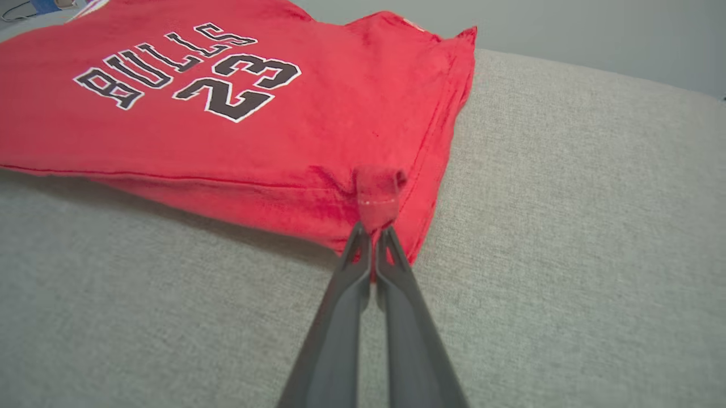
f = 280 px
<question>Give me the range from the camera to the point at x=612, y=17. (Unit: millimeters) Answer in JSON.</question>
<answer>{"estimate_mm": 365}</answer>
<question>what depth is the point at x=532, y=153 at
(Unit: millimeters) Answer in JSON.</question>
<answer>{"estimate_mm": 192}</answer>
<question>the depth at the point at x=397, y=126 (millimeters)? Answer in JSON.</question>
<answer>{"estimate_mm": 188}</answer>
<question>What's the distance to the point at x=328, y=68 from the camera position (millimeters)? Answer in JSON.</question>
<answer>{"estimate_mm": 240}</answer>
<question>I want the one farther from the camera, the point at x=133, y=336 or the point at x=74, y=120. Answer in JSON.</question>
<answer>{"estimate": "point at x=74, y=120"}</answer>
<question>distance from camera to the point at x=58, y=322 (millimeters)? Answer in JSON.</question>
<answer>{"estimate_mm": 139}</answer>
